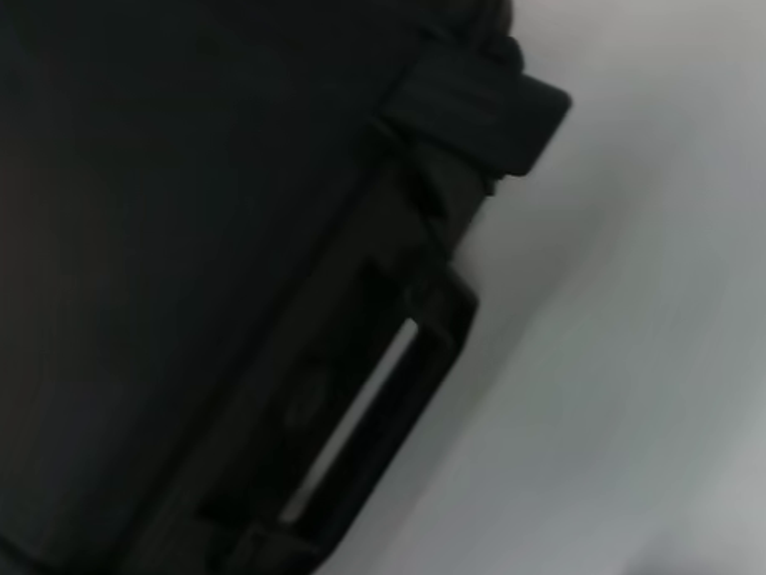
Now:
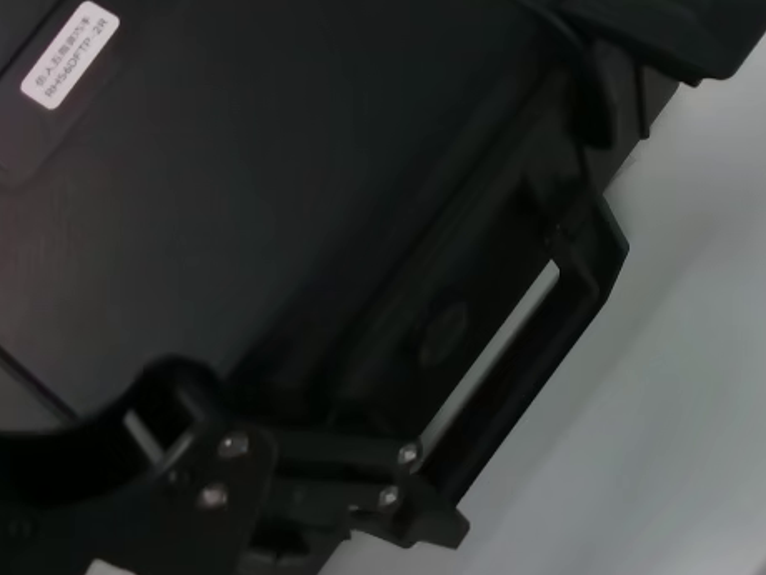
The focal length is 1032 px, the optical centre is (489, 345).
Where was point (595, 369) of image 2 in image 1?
[458, 411]
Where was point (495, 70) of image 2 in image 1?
[328, 168]
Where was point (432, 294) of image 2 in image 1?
[289, 368]
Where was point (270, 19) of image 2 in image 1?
[117, 127]
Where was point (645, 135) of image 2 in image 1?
[490, 193]
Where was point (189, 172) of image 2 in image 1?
[49, 274]
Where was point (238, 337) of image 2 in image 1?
[106, 427]
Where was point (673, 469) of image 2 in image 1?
[534, 498]
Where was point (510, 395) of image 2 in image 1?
[378, 444]
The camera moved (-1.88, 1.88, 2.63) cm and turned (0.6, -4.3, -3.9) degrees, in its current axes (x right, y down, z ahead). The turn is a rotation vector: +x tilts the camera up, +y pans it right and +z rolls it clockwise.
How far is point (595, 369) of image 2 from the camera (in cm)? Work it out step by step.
Same point in image 1: (458, 411)
Lens distortion: small
Without the rotation = (458, 411) rotated by (-0.6, 4.3, 3.9) degrees = (531, 422)
Disparity in x = 531 − 595 = -64 px
Pixels from centre = 531 − 489 = 42 px
Depth = (focal length × move right − pixels from centre × move ahead) ÷ disparity = (1032 × (-1.88) − 42 × 2.63) ÷ (-64) = (-1940.16 − 110.46) ÷ (-64) = -2050.62 ÷ (-64) = 32.0 cm
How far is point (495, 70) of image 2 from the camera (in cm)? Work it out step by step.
Same point in image 1: (328, 168)
Lens distortion: small
Without the rotation = (328, 168) rotated by (-0.6, 4.3, 3.9) degrees = (419, 173)
Disparity in y = 173 − 70 = 103 px
Pixels from centre = 173 − 345 = -172 px
Depth = (focal length × move down − pixels from centre × move ahead) ÷ disparity = (1032 × 1.88 − (-172) × 2.63) ÷ 103 = (1940.16 − (-452.36)) ÷ 103 = 2392.52 ÷ 103 = 23.2 cm
